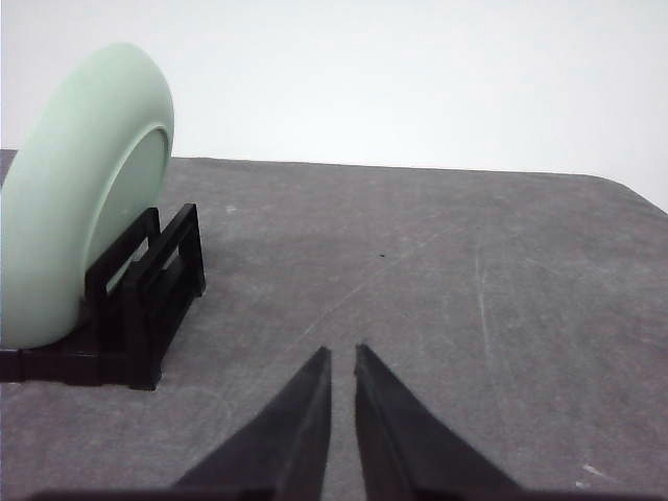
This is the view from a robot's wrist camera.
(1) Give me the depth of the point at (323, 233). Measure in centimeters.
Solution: It's roughly 49.8 centimeters from the lens.
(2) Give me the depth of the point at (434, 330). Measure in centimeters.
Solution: The point at (434, 330) sits about 35.8 centimeters away.
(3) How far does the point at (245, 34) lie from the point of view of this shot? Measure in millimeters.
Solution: 641 millimeters or so.
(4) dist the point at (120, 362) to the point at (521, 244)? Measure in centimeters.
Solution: Roughly 38.9 centimeters in a straight line.
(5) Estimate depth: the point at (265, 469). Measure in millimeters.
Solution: Roughly 71 millimeters.
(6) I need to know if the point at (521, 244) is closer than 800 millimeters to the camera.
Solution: Yes
